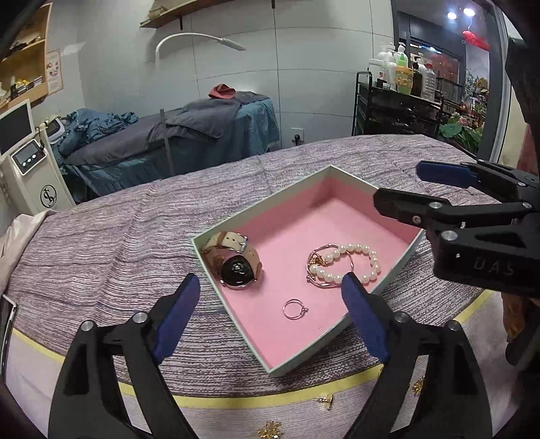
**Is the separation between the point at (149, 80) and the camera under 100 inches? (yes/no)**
Yes.

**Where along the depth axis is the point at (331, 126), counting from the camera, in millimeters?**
1228 millimeters.

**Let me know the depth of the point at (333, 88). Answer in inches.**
41.9 inches.

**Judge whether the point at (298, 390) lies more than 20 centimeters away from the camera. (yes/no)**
No.

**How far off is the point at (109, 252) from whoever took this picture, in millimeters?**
245 millimeters.

